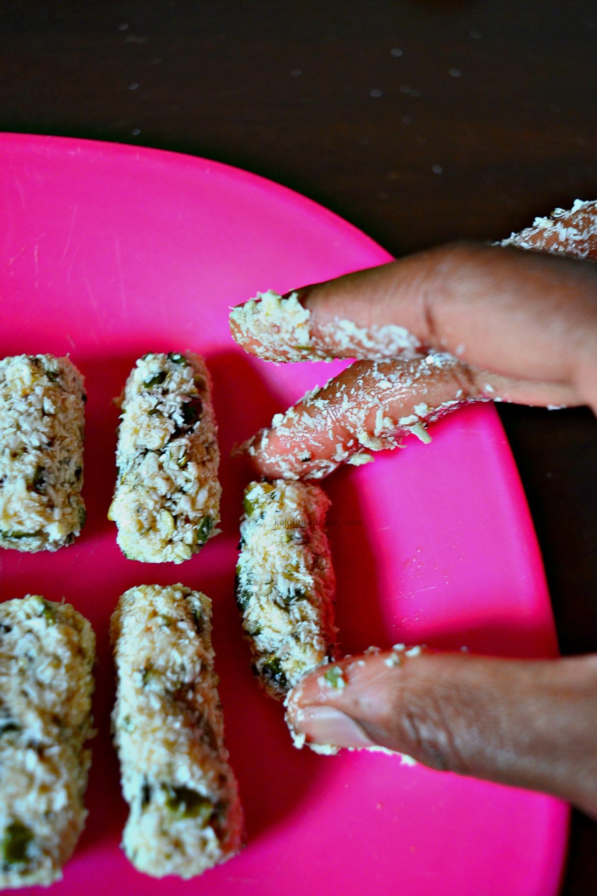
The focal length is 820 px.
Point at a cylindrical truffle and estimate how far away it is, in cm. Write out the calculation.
Location: (173, 735)
Opposite edges: (156, 587), (186, 877)
Apparent size = √((186 - 156)² + (877 - 587)²) = 292 px
Real size ≈ 5.7 cm
Depth = focal length · real size / apparent size = 820 · 5.7 / 292 = 16.0 cm
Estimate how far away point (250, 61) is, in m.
0.236
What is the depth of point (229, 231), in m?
0.204
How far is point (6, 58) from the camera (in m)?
0.229
